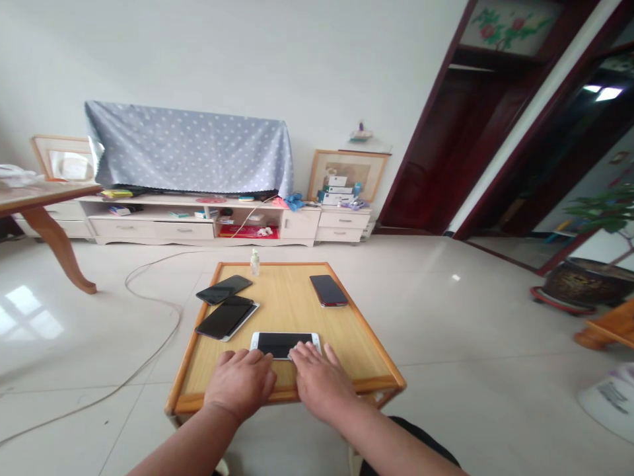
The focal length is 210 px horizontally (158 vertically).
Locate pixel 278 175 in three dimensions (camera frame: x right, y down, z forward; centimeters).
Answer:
(-32.2, -66.3, 169.0)

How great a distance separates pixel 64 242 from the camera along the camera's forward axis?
2.891ft

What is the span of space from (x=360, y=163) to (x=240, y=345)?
2097mm

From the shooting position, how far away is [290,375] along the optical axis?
1.298 feet

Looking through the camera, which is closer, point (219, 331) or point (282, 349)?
point (219, 331)

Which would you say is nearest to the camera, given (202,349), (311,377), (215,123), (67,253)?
(311,377)

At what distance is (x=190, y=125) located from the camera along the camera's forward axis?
142.1cm

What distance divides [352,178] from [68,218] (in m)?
2.553

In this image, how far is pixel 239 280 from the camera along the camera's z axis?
0.665 meters

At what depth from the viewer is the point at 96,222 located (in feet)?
5.192

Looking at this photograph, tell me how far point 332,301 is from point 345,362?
7.16 inches

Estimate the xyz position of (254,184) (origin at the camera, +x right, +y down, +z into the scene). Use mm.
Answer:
(-526, -590, 1725)

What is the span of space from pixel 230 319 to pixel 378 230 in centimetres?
221.2

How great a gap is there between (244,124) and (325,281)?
5.155 ft

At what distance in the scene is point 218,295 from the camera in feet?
1.878

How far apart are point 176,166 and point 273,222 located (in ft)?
3.300

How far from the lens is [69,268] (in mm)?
943

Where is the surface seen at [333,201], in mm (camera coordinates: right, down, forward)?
(131, -417, 1898)

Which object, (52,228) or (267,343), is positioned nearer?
(267,343)

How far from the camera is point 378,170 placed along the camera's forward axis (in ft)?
7.180

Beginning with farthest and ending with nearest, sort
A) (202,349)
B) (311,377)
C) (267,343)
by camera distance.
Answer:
(267,343) > (202,349) > (311,377)

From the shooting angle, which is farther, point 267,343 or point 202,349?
point 267,343

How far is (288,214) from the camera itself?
178.4 centimetres
